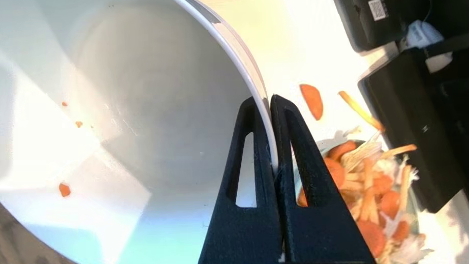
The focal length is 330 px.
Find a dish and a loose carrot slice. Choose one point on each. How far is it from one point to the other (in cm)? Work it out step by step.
Dish: at (93, 110), depth: about 17.6 cm
Loose carrot slice: at (312, 101), depth: about 37.4 cm
Gap across the image: about 16.2 cm
Depth gap = 37.4 - 17.6 = 19.8 cm
Straight-line distance = sqrt(gap across the image^2 + depth gap^2) = sqrt(16.2^2 + 19.8^2) = 25.6 cm
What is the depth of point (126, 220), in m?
0.172
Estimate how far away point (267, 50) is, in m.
0.357
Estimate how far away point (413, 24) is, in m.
0.471
